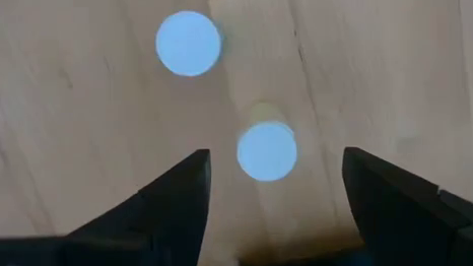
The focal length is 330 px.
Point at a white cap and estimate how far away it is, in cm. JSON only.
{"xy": [189, 42], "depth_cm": 13.0}
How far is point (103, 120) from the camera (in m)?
0.205
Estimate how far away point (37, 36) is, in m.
0.193
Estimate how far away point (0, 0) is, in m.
0.189
